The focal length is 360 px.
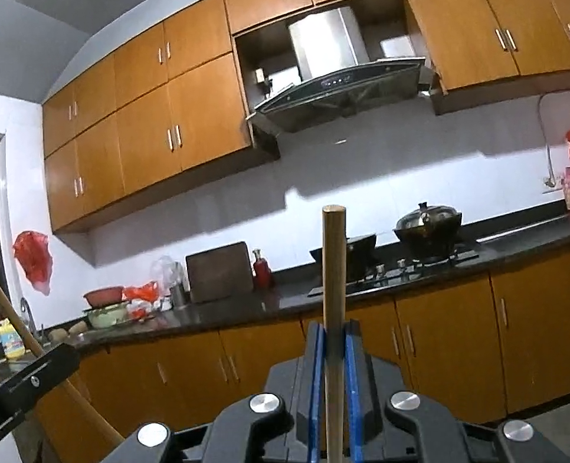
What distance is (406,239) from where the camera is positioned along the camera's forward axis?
156.0 cm

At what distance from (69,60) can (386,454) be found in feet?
9.669

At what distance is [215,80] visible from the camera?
1.750 meters

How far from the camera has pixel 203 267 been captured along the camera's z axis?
2.174 meters

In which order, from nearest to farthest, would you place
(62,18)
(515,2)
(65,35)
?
(515,2)
(62,18)
(65,35)

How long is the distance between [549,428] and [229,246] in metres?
1.909

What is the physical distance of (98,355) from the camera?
5.703ft

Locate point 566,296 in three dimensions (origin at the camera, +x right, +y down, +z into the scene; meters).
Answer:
(1.085, 0.256, 1.094)

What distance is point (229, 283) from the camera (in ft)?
6.901

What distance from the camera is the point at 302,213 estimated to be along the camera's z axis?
2021 mm

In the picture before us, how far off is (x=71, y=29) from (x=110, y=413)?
2.402 meters

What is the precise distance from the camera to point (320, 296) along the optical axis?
1.466 metres

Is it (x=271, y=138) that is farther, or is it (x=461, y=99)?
(x=271, y=138)

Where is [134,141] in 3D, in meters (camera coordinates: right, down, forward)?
(-0.872, -0.512, 1.927)

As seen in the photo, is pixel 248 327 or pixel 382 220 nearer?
pixel 248 327

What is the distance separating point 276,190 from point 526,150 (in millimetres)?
1421

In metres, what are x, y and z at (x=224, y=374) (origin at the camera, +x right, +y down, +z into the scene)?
(-0.290, 0.647, 1.562)

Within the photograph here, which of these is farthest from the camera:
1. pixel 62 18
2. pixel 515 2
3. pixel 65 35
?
pixel 65 35

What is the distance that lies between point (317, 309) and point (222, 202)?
1.036 meters

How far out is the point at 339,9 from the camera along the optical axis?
1597mm

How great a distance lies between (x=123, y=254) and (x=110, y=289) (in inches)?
13.67

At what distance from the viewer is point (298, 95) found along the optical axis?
1.550 meters
